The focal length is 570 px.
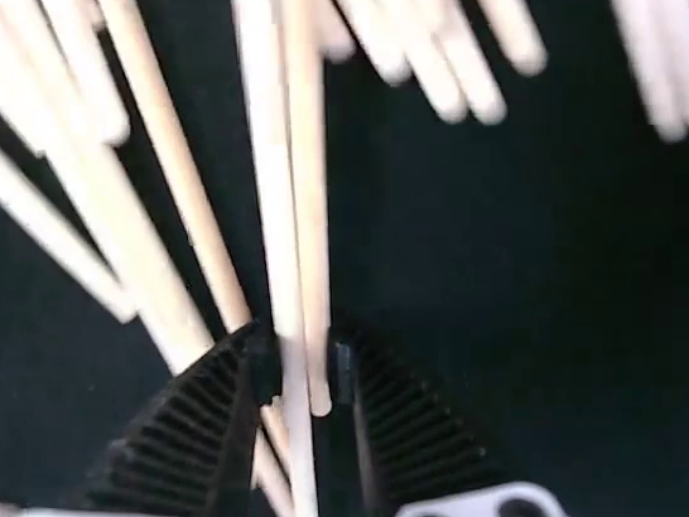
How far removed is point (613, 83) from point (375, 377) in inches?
2.83

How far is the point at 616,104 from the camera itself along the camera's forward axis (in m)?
0.111

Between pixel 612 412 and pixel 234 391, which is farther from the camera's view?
pixel 612 412

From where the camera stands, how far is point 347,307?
0.128 meters

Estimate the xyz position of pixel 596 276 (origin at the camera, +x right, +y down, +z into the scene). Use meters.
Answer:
(0.056, 0.004, 0.128)

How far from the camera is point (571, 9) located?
4.08 inches

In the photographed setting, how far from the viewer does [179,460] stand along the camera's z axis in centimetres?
9.0

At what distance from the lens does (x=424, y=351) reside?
0.445 ft

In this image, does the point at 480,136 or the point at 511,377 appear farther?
the point at 511,377

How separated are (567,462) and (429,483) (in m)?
0.083

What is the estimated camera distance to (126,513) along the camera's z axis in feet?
0.261

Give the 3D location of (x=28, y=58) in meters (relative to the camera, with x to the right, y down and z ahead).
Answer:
(-0.058, -0.037, 0.105)

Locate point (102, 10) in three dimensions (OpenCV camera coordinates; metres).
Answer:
(-0.043, -0.044, 0.101)

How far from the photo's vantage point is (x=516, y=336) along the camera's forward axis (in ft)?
0.440

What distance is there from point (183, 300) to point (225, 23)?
5.9 cm

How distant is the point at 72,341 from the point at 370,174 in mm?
78

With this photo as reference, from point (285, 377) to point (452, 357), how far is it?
0.040 metres

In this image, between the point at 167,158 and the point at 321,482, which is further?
the point at 321,482

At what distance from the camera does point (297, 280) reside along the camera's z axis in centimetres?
11.5

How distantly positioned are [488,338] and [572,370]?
23mm

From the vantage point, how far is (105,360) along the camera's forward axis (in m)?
0.134
